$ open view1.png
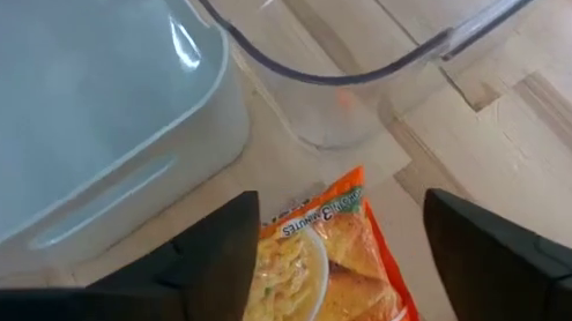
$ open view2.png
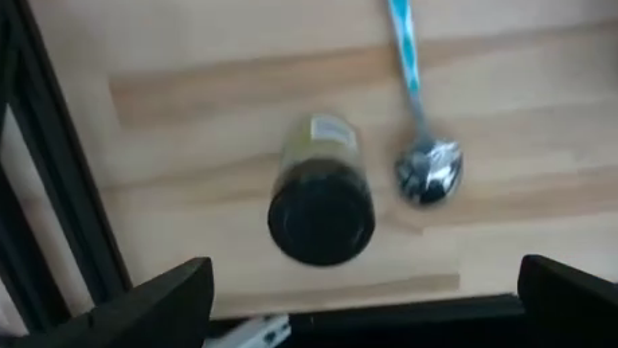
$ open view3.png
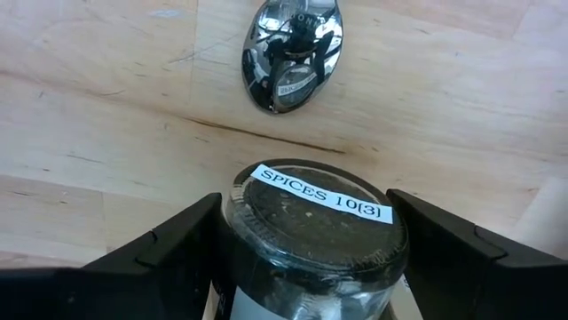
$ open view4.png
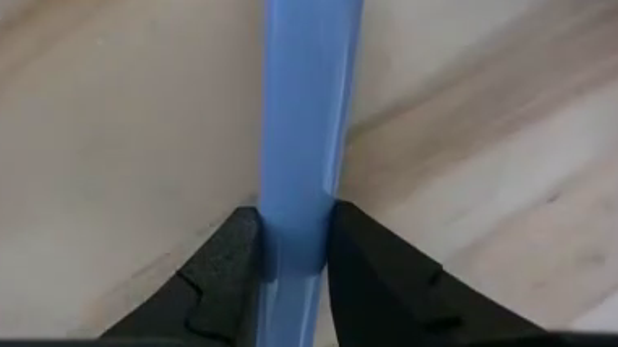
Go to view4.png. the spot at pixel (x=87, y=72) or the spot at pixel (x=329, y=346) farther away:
the spot at pixel (x=329, y=346)
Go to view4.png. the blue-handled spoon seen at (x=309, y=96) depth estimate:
9 centimeters
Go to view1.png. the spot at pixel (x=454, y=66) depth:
20 centimeters
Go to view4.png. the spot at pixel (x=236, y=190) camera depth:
11 centimeters
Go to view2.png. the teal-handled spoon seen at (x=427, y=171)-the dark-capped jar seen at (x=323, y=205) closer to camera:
the dark-capped jar
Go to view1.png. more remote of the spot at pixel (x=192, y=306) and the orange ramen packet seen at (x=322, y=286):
the orange ramen packet seen at (x=322, y=286)
